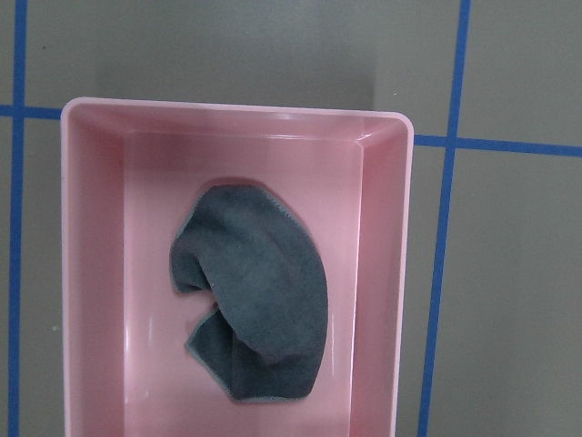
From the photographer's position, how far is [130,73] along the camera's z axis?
1.258 feet

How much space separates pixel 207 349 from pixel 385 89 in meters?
0.300

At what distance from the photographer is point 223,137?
0.393 meters

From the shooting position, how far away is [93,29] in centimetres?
37.8

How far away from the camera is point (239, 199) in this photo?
0.380m

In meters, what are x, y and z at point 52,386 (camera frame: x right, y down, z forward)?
(-0.231, 0.163, 0.403)

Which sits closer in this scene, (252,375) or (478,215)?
(252,375)

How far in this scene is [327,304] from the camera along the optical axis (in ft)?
1.267

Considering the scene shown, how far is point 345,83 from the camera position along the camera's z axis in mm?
398

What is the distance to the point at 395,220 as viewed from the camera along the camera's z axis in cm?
32.3

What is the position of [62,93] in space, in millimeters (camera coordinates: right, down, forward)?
(-208, -112, 381)

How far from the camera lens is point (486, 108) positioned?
411mm

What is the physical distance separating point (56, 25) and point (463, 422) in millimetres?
553

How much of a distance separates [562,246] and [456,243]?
0.112 metres

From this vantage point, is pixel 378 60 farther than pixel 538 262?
No

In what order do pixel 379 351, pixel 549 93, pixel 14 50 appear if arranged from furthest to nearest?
1. pixel 549 93
2. pixel 14 50
3. pixel 379 351

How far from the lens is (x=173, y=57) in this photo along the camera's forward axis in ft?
1.263

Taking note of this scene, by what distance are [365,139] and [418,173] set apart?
2.67 inches

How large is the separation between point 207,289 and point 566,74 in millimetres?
409

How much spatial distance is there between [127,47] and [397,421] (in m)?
0.450

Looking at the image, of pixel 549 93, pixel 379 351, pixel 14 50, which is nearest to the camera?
pixel 379 351

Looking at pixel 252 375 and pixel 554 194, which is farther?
pixel 554 194

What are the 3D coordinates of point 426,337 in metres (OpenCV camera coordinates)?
(0.136, 0.122, 0.428)
